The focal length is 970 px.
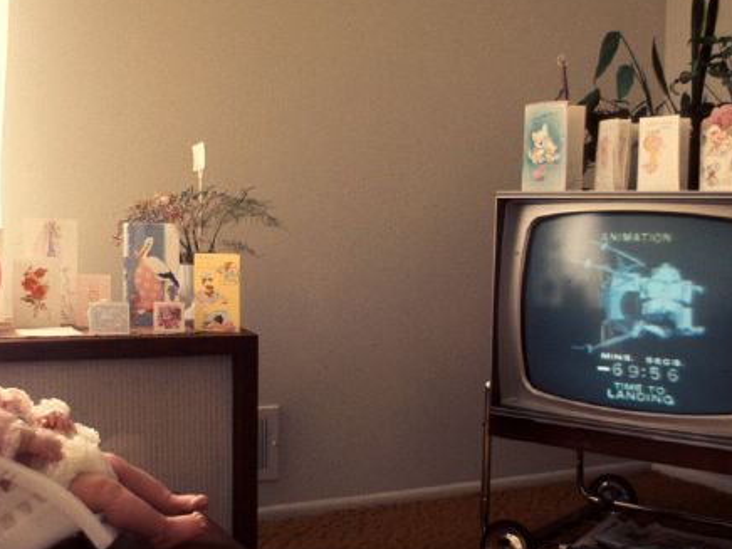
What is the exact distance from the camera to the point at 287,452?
9.31ft

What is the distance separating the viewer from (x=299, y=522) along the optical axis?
110 inches

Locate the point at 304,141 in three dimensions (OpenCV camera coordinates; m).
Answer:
(-0.18, -0.38, 2.80)

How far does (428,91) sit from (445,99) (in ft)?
0.21

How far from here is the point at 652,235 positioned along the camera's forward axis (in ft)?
7.20

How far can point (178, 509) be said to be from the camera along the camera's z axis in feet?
4.84

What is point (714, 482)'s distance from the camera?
319 cm

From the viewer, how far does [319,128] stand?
2.82 metres

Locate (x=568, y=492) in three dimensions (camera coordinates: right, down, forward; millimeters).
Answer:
(654, 707, 3159)

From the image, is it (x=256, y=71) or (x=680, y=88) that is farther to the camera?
(x=680, y=88)

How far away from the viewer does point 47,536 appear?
1196 mm

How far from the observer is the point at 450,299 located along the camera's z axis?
10.1 feet

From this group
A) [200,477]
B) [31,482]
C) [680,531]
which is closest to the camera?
[31,482]

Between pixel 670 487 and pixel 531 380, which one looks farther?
pixel 670 487

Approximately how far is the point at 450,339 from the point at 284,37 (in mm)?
1063

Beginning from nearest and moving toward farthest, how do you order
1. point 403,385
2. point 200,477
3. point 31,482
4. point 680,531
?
1. point 31,482
2. point 200,477
3. point 680,531
4. point 403,385

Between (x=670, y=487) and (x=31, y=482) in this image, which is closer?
(x=31, y=482)

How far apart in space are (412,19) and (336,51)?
277 mm

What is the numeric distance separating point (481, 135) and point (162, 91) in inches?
40.7

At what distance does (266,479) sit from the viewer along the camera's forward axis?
9.15 feet

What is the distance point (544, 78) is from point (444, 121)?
1.33ft

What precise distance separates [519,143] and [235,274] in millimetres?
1309

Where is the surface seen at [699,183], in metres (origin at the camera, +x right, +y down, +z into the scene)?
(0.78, -0.21, 2.30)
